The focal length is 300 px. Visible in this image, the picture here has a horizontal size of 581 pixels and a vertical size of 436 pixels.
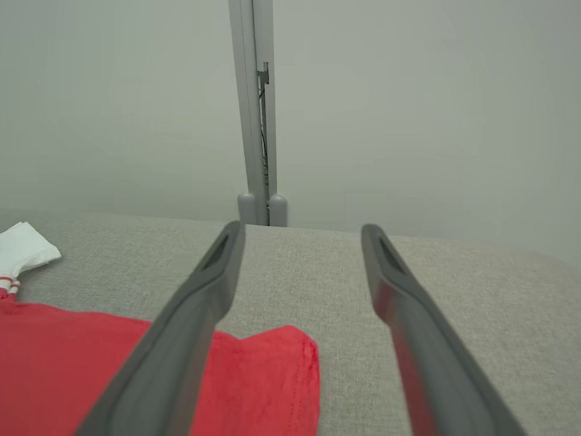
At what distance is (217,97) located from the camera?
0.532m

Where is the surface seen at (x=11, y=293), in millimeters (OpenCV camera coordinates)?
(-238, 65, 254)

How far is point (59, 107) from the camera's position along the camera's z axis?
59.3 cm

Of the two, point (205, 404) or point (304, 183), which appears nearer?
point (205, 404)

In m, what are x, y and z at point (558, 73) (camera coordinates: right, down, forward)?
(0.413, -0.223, 0.414)

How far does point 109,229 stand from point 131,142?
0.325 meters

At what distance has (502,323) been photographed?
0.242m

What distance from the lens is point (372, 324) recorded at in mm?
240

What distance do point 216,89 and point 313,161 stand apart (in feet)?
0.707

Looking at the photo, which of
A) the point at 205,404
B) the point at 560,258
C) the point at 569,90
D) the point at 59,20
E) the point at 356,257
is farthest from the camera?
the point at 560,258

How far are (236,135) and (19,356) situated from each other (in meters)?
0.451

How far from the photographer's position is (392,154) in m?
0.540

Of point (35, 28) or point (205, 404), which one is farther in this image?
point (35, 28)

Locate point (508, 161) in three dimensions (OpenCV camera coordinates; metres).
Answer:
(0.396, -0.103, 0.508)

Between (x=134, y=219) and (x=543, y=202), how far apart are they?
715 millimetres

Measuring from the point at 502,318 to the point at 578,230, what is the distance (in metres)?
0.522

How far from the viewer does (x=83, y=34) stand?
0.503 meters

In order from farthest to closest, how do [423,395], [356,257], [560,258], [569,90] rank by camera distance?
[560,258]
[569,90]
[356,257]
[423,395]

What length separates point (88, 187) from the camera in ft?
2.306

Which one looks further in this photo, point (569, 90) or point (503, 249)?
point (569, 90)

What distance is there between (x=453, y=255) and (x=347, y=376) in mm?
196

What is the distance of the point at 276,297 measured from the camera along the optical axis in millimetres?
264

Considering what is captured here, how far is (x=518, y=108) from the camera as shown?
1.491ft
